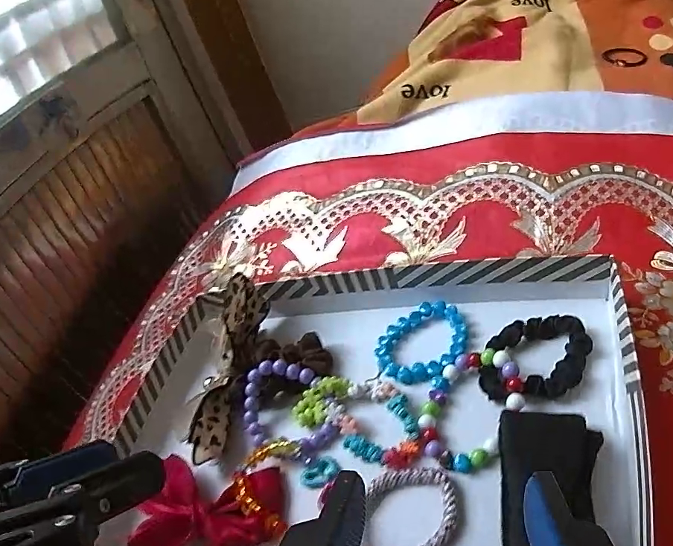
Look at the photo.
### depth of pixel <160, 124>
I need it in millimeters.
669mm, roughly.

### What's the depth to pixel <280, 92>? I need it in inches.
Close to 33.3in.

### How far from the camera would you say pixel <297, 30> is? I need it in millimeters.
Close to 742mm.

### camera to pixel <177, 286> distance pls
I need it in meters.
Estimated at 0.501m.

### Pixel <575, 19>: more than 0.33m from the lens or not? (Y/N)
Y.

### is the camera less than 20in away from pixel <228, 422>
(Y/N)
Y.

